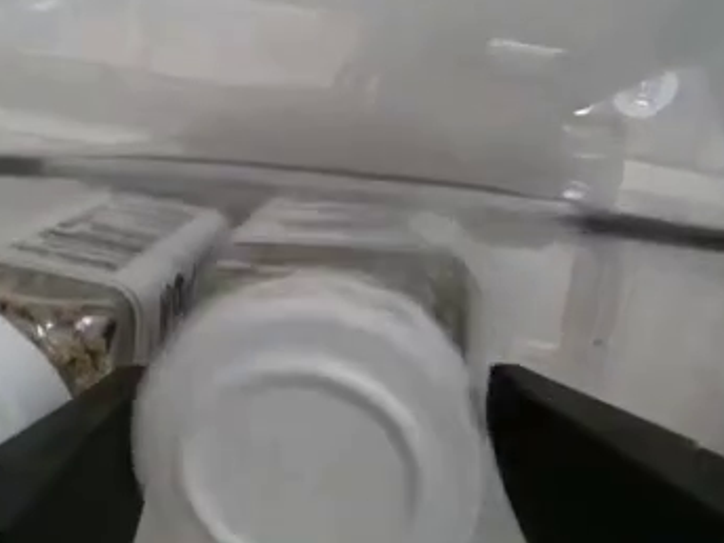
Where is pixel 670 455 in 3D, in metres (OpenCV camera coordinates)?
(0.033, 0.020, 0.078)

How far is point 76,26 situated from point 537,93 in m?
0.125

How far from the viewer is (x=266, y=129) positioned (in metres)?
0.188

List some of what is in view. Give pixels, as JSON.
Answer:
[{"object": "white-lidded clear round spice jar", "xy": [310, 445]}]

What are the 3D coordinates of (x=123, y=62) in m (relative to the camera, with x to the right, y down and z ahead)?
(-0.067, -0.059, 0.184)

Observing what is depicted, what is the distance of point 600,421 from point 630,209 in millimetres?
114

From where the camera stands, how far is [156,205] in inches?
7.44

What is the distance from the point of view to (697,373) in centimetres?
20.0

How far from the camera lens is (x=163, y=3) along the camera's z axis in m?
0.179

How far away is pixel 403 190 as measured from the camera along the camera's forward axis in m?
0.190

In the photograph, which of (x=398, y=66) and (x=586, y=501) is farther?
(x=398, y=66)

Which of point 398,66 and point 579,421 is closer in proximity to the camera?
point 579,421

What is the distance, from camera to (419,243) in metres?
0.193

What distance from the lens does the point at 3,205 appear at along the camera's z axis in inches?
7.84

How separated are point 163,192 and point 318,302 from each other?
11.9cm

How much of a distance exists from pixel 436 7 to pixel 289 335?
0.387 feet

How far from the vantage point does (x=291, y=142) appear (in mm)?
188

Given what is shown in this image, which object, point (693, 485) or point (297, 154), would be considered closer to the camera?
point (693, 485)
